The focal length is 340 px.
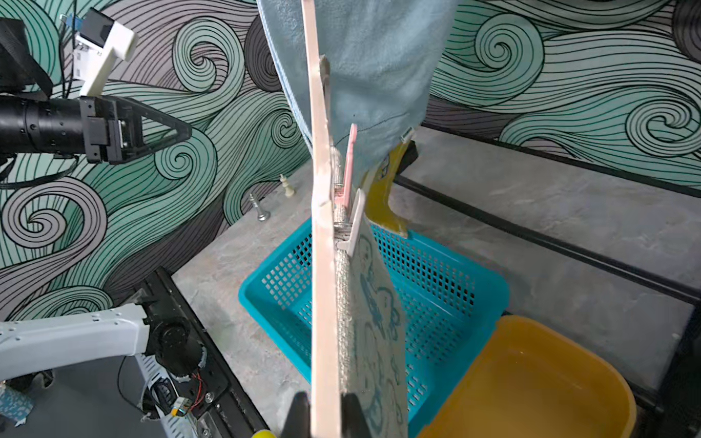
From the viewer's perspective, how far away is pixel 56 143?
33.9cm

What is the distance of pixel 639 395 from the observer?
1.443 feet

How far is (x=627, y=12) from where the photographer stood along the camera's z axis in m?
0.565

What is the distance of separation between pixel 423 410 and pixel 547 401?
0.572 ft

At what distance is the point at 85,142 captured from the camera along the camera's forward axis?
1.083ft

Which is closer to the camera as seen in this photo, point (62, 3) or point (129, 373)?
point (62, 3)

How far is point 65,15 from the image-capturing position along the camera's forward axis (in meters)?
0.545

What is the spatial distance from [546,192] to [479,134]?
24.4cm

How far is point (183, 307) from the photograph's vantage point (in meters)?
0.724

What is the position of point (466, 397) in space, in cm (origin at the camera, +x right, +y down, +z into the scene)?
(15.5, 22.8, 49.0)

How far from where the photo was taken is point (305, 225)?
653 millimetres

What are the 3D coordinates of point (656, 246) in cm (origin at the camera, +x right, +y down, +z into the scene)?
(46.6, 3.9, 57.5)

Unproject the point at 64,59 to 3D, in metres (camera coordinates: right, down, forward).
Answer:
(-0.504, -0.262, 0.562)

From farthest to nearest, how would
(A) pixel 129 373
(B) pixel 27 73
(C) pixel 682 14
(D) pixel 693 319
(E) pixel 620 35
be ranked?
(A) pixel 129 373, (E) pixel 620 35, (C) pixel 682 14, (D) pixel 693 319, (B) pixel 27 73

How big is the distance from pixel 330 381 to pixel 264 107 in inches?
34.76

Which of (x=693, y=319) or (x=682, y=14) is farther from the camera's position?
(x=682, y=14)

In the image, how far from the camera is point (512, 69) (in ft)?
2.417

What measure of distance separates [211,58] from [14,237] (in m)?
0.515

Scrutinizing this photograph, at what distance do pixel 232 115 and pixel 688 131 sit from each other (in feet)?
2.831

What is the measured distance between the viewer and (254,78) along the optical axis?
32.78 inches

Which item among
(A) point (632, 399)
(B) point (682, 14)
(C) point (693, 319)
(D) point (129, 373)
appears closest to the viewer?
(A) point (632, 399)

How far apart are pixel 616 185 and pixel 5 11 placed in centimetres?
106.2

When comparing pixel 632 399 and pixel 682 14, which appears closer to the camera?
pixel 632 399
